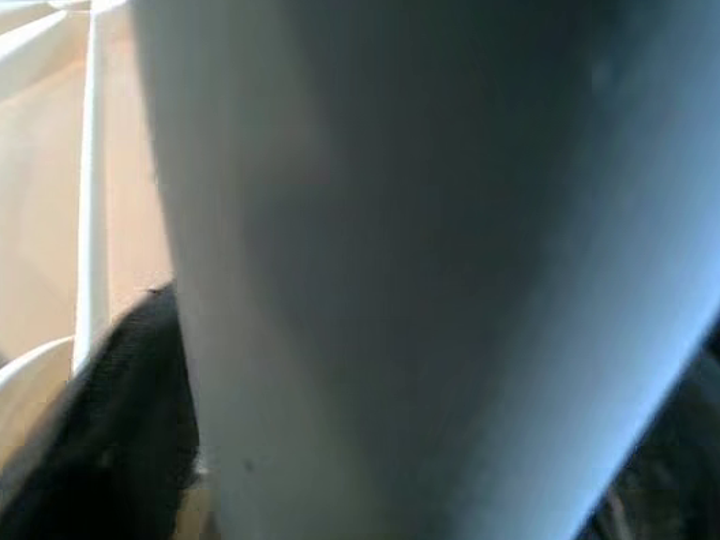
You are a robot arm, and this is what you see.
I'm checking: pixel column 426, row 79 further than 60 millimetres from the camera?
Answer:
no
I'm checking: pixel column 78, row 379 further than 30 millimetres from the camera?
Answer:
yes
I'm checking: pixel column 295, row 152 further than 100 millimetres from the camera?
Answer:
no
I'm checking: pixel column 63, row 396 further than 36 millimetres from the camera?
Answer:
yes
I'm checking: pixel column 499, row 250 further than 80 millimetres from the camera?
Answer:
no
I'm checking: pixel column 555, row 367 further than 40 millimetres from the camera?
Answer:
yes
